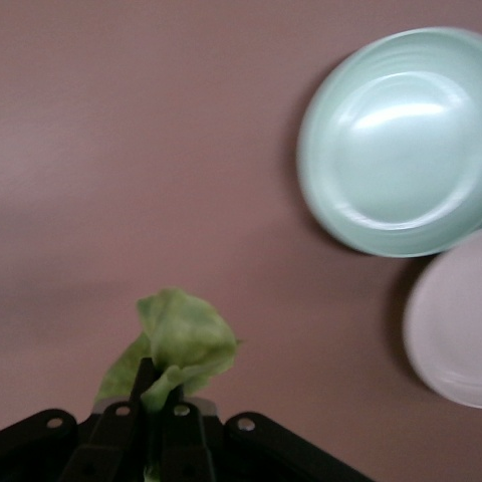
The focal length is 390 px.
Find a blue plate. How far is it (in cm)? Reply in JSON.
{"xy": [402, 135], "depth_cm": 36.1}
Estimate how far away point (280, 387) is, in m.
0.430
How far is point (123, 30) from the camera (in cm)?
35.3
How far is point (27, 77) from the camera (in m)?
0.366
